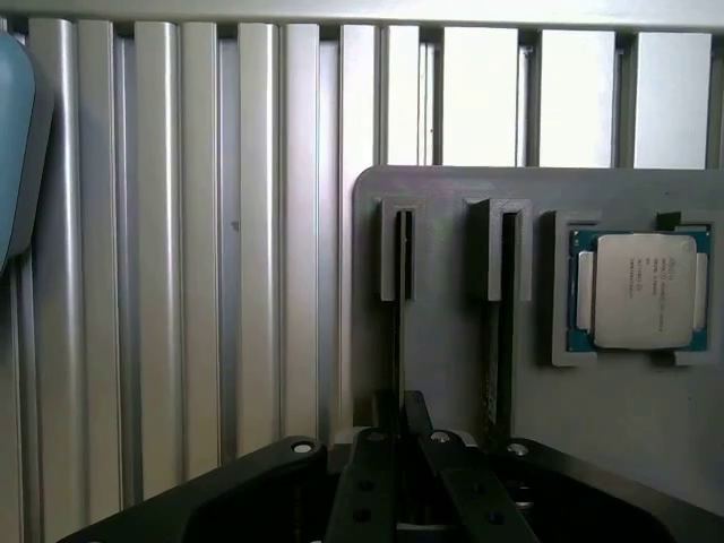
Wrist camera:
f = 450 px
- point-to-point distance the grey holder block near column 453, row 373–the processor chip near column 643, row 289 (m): 0.076
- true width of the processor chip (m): 0.038
